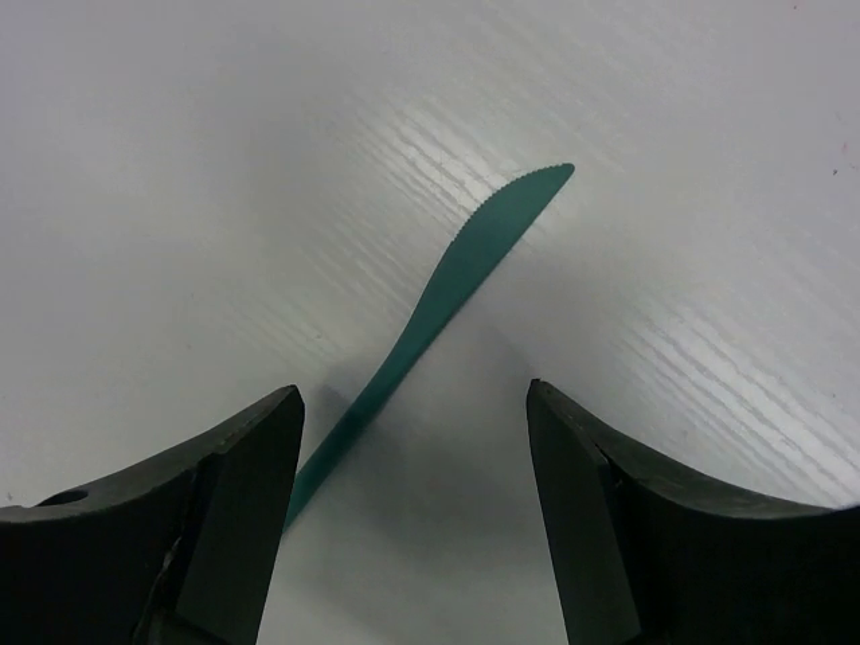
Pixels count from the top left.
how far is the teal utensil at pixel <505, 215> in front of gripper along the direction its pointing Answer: Approximately 1.4 in
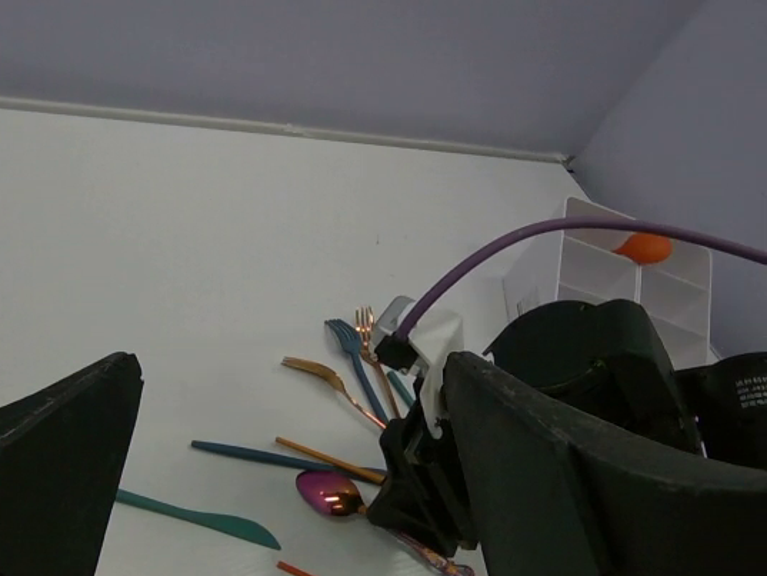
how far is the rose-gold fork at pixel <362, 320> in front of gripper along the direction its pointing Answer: Approximately 10.3 in
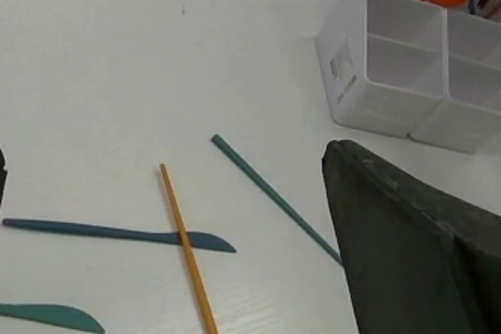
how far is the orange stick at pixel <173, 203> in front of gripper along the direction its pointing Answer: Approximately 6.0 in
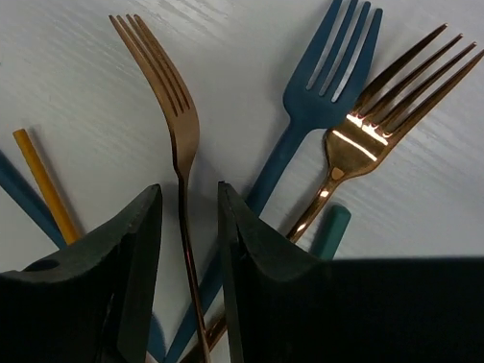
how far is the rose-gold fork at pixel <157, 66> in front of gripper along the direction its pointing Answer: Approximately 1.2 in
